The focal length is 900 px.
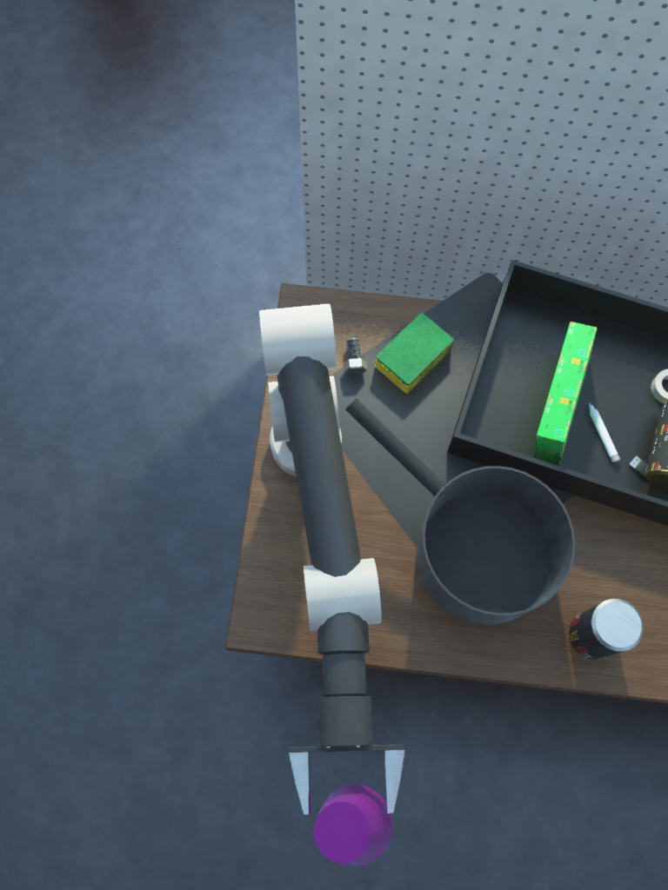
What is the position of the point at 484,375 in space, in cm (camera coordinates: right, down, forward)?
(23.1, -10.7, 137.2)

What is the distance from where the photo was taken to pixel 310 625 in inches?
41.96

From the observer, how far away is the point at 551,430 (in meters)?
1.245

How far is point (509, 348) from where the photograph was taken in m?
1.387

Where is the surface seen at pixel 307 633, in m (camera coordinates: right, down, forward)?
(-0.037, 0.262, 1.249)

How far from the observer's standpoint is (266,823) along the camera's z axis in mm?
1856

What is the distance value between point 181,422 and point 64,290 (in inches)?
18.41

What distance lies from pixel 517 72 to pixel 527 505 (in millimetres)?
654

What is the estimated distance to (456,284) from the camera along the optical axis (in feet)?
6.502

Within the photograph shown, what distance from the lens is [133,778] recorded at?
1881mm

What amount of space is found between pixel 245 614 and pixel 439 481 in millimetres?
330

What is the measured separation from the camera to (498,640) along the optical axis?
1.248 meters

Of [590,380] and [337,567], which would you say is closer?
[337,567]

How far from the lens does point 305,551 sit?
1.286 meters

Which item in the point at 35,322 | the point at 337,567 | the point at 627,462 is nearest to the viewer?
the point at 337,567

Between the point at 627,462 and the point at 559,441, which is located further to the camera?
the point at 627,462

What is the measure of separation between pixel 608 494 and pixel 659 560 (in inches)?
4.99
